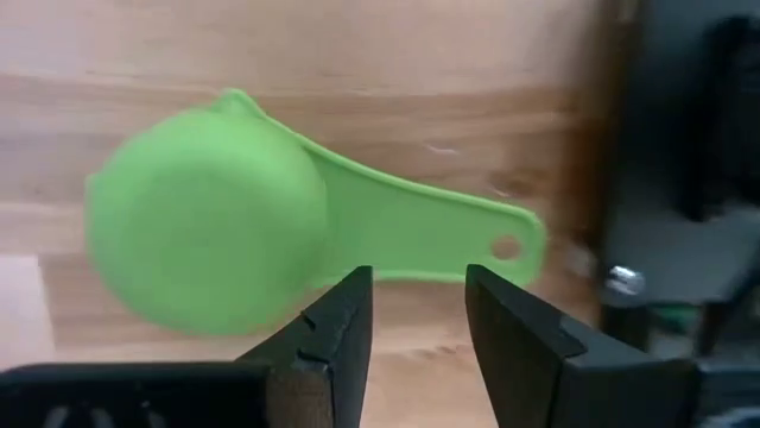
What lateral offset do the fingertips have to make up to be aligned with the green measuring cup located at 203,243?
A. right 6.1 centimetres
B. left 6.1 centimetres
B
